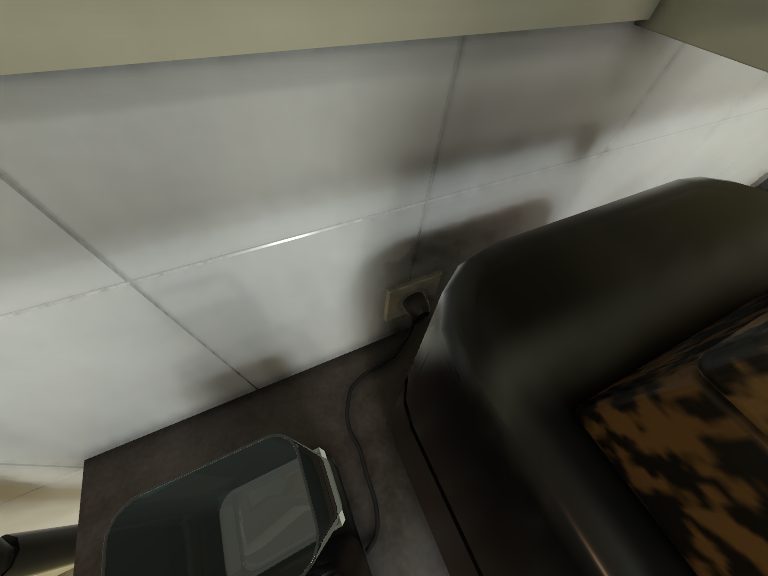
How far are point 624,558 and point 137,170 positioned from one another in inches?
10.40

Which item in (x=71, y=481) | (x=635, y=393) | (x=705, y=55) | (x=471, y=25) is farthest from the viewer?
(x=71, y=481)

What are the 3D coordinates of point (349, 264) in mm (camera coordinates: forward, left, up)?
(300, 37, 25)

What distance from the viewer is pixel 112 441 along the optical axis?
1.244 ft

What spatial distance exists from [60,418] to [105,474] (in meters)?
0.145

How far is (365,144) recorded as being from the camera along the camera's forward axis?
0.657 feet

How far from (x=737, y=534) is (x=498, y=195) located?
302mm

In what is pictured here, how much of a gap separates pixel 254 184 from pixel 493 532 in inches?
9.83

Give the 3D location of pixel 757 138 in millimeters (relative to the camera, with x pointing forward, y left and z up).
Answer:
(536, -711, 285)

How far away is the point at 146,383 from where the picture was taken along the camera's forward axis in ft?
1.017

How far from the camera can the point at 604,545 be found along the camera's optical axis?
8.8 centimetres

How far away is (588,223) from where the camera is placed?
16.9 cm

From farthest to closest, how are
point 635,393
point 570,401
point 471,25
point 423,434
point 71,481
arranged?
point 71,481, point 423,434, point 471,25, point 570,401, point 635,393

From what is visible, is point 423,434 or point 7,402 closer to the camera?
point 423,434

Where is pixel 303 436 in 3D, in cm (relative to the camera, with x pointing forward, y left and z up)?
(41.4, 11.8, -21.9)

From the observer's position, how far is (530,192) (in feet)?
1.122

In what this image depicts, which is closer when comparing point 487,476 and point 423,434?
point 487,476

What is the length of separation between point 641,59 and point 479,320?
0.311 meters

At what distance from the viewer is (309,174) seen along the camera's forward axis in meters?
0.200

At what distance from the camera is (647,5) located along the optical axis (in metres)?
0.196

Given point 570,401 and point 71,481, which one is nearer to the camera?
point 570,401

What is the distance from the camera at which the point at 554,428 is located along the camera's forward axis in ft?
0.340

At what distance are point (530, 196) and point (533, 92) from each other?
143 millimetres
